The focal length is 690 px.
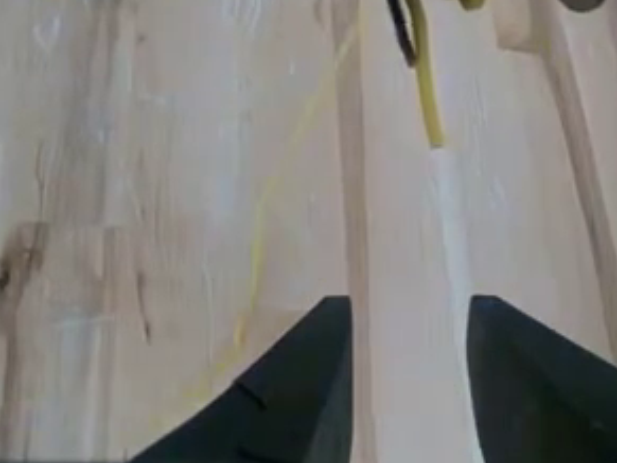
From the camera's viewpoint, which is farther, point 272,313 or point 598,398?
point 272,313

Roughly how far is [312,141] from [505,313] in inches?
7.87

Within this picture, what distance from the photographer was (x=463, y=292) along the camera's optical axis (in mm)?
279

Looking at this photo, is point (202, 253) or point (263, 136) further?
point (263, 136)

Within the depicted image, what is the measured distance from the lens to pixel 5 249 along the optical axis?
24.3 cm

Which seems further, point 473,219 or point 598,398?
point 473,219

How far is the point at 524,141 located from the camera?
12.41 inches

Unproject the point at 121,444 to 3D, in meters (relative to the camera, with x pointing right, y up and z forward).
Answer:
(-0.060, -0.069, 0.229)

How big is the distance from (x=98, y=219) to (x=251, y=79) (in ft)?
0.287

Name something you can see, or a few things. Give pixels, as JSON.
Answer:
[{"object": "thin yellow strand", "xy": [266, 200]}]

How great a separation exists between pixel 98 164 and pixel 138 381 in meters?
0.082

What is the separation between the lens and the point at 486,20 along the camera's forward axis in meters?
0.337

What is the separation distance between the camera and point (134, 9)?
29.0 centimetres

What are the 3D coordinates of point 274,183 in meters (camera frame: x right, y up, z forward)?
(-0.013, 0.019, 0.276)

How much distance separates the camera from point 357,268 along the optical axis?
0.272 meters

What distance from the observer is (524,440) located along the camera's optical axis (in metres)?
0.081

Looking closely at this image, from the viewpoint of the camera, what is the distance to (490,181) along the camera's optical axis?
0.990 ft

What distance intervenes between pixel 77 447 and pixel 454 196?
0.174m
